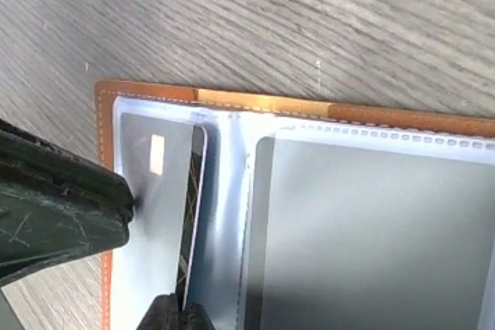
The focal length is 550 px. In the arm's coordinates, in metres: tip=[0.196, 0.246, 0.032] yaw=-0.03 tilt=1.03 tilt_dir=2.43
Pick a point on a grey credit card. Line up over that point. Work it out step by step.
Grey credit card: at (373, 241)
Spot straight below the gripper: (214, 299)
Offset right in the picture ≈ 0.048 m
Offset up in the picture ≈ 0.028 m
Picture right, in the arm's axes = (cos(yaw), sin(yaw)) = (cos(-0.03), sin(-0.03)) = (1.000, -0.030)
Picture up, in the arm's axes = (-sin(yaw), cos(yaw)) = (0.030, 1.000)
Move = offset right * picture right + offset up * picture up = 0.048 * (1.000, -0.030) + 0.028 * (0.030, 1.000) = (0.049, 0.027) m
Target = tip + move = (0.196, 0.246) + (0.049, 0.027) = (0.245, 0.273) m
Length of the move = sqrt(0.049^2 + 0.027^2) = 0.056 m
Already lined up (within 0.02 m)? 0.056 >= 0.02, so no
